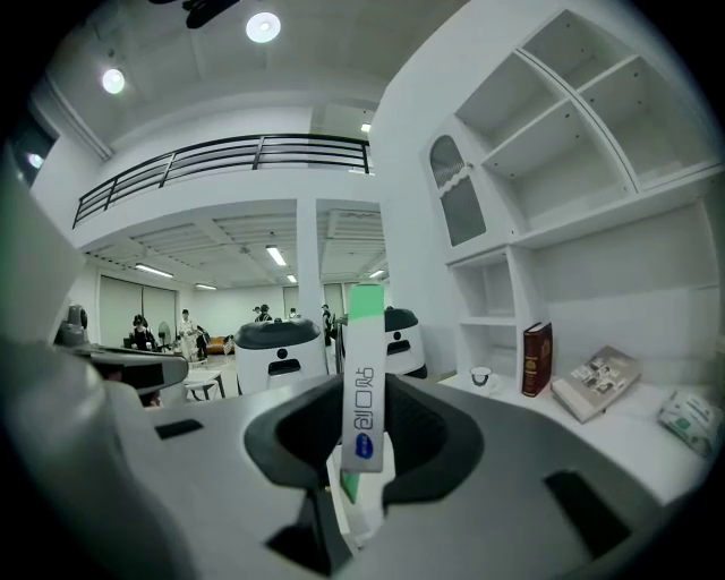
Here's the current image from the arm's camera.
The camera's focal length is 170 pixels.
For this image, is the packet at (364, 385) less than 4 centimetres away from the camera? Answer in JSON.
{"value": false}
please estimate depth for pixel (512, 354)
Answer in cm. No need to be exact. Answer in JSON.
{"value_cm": 63}
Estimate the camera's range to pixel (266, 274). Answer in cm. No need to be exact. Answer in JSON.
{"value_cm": 425}
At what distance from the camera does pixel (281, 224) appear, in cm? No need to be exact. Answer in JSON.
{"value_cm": 271}
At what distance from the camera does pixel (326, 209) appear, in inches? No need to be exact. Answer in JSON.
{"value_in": 80}
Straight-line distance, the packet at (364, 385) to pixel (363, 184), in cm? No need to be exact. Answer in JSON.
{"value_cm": 238}
